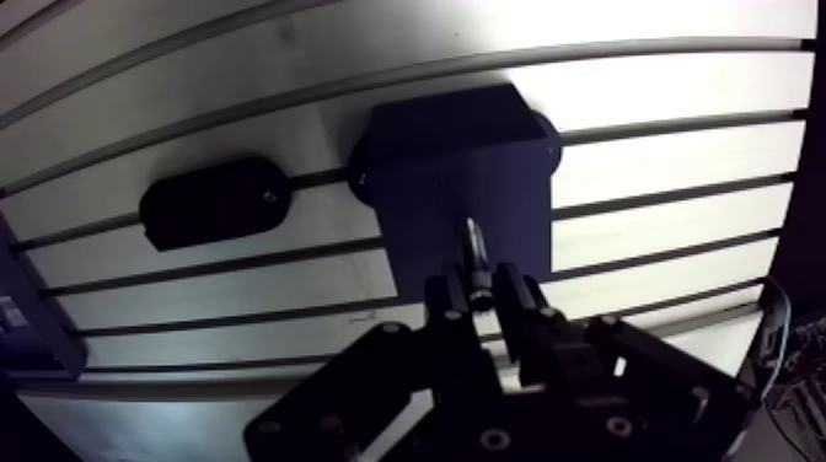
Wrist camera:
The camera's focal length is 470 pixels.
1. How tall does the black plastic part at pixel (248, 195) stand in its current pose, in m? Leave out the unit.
0.023
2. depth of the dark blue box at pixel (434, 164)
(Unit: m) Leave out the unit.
0.185
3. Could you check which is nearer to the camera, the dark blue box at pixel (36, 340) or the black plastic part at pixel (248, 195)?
black plastic part
